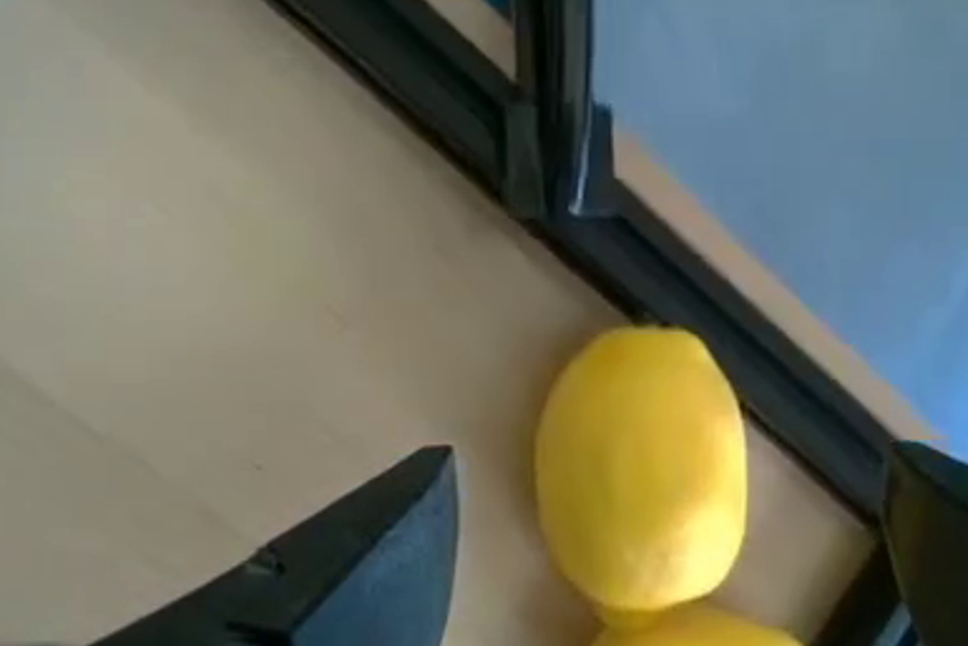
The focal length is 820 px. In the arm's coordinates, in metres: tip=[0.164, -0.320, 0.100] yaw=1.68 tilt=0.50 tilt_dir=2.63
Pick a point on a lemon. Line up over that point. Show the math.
Lemon: pixel (642, 428)
Going straight down, the gripper lands at: (505, 433)
Gap right in the image ≈ 0.024 m
Gap up in the image ≈ 0.002 m
Image right, in the arm's axes = (cos(yaw), sin(yaw)) = (cos(1.68), sin(1.68)) = (-0.109, 0.994)
Image up, in the arm's axes = (-sin(yaw), cos(yaw)) = (-0.994, -0.109)
Move = gap right · image right + gap up · image up = 0.024 · (-0.109, 0.994) + 0.002 · (-0.994, -0.109) = (-0.005, 0.024) m
Target = tip + move = (0.164, -0.320) + (-0.005, 0.024) = (0.159, -0.296) m
Distance to move = √((-0.005)² + 0.024²) = 0.025 m
Lined up before moving (within 0.02 m)? 0.025 ≥ 0.02, so no
